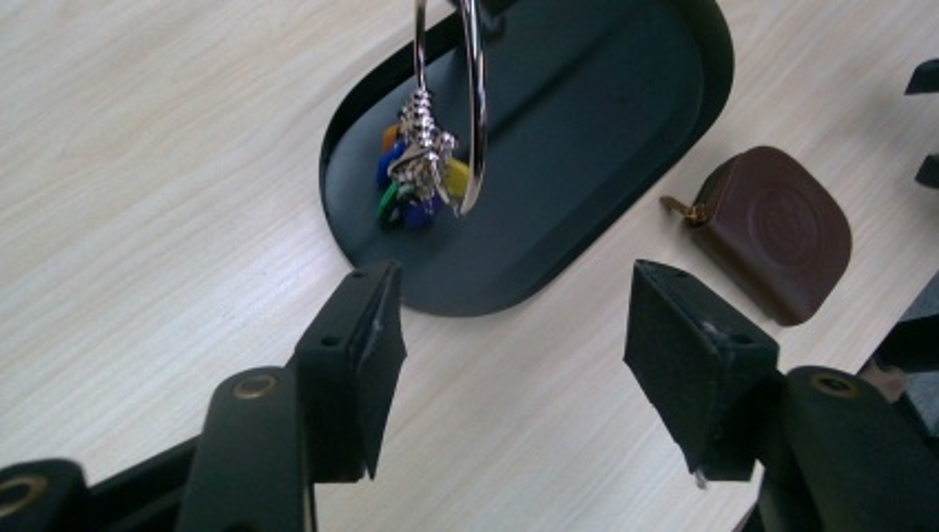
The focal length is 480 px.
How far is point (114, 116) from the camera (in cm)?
26.1
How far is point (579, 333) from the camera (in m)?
0.30
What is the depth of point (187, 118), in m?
0.27
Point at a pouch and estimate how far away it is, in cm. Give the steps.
Pixel: (765, 216)
Endpoints: (715, 171), (831, 287)
Size in pixels = √((831 - 715)² + (287 - 171)²) = 164 px
Actual size ≈ 10.5 cm
Distance from the camera = focal length · actual size / size in pixels = 480 · 10.5 / 164 = 30.7 cm
